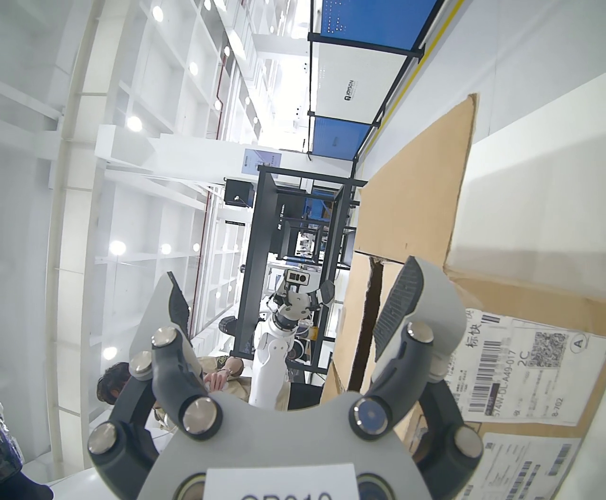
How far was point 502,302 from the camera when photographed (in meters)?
0.157

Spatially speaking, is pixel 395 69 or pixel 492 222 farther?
pixel 395 69

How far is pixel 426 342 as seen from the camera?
0.222ft

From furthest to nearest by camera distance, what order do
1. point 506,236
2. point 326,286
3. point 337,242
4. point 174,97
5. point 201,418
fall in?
point 174,97
point 337,242
point 326,286
point 506,236
point 201,418

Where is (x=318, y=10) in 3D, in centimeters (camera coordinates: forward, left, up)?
(201.3, -23.7, 235.1)

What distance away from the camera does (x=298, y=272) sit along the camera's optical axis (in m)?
0.600

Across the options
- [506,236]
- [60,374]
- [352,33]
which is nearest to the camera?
[506,236]

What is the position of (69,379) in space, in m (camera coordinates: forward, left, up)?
(3.093, 3.209, -1.804)

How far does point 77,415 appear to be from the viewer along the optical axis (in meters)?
3.098

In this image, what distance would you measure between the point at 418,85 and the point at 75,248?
469.8cm

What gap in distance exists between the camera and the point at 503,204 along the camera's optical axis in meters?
0.288

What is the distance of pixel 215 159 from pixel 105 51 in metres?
2.108

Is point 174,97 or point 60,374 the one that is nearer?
point 60,374

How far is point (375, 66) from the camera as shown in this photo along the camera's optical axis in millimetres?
2443

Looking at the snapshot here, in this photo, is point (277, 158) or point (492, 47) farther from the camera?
point (277, 158)

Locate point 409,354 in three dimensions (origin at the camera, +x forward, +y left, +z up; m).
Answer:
(0.066, -0.034, -0.030)

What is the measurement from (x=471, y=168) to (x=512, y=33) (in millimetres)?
1399

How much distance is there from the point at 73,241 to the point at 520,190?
4438 millimetres

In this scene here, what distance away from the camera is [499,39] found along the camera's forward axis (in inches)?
41.58

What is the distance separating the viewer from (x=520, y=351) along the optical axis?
156 millimetres

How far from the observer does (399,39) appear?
2.066 meters

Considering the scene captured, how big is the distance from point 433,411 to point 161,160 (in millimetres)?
4896

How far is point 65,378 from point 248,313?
13.296ft
